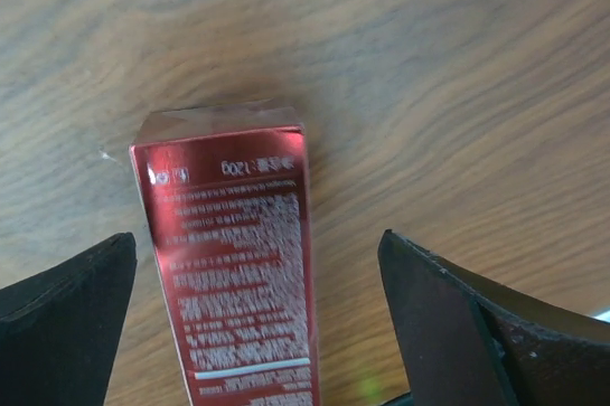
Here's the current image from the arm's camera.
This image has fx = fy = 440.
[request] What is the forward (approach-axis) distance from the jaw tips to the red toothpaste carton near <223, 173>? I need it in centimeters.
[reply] It's 1.4 centimeters.
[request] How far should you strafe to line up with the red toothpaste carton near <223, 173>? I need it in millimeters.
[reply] 11 millimeters to the left.
